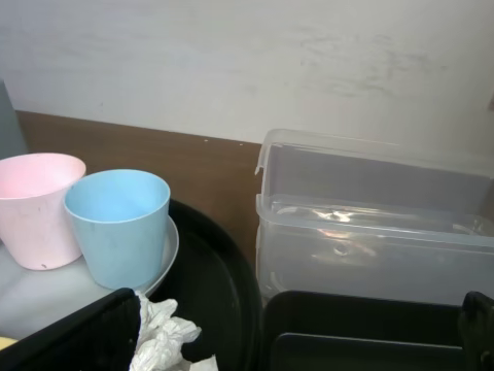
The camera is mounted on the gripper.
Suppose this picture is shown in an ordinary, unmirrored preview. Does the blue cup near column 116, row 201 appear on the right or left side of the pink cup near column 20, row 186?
right
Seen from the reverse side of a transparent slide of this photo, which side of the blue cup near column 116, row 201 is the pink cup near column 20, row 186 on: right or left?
right
